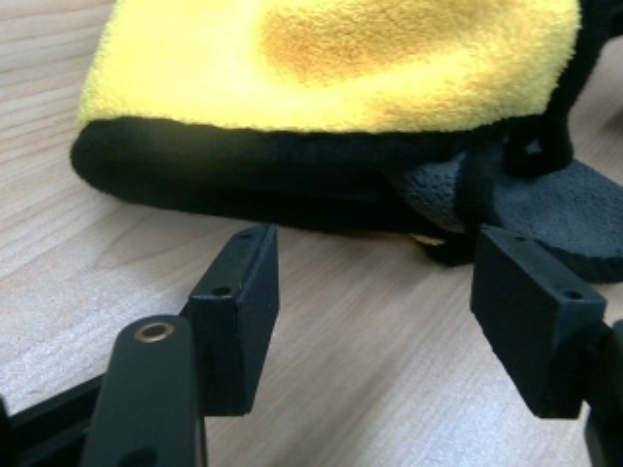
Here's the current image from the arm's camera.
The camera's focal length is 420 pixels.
1. For this photo, is the spot at pixel x=565, y=213 or the spot at pixel x=45, y=300 closer to the camera? Tell me briefly.
The spot at pixel x=45, y=300.
2. Quick one: depth of the spot at pixel x=544, y=323? Tell me briefly.
Looks like 0.070 m.
3. What's the depth of the spot at pixel x=18, y=20 in this frame? Tell me briefly.
Estimated at 0.170 m.
4. How far do you reckon the spot at pixel x=565, y=213 is from the spot at pixel x=544, y=323? Tell me briefly.
~0.109 m
5. Check: the spot at pixel x=374, y=244 nearer than 0.08 m to camera? (yes/no)
No
6. Check whether the distance from the camera to the spot at pixel x=339, y=273 exceeds 0.06 m. (yes/no)
Yes
7. Measure the straight-line distance from the spot at pixel x=18, y=20 to the spot at pixel x=339, y=273. Answer in a sentence.
The distance is about 0.159 m.
8. is the spot at pixel x=22, y=281 further away than 0.3 m from cam
(yes/no)
No
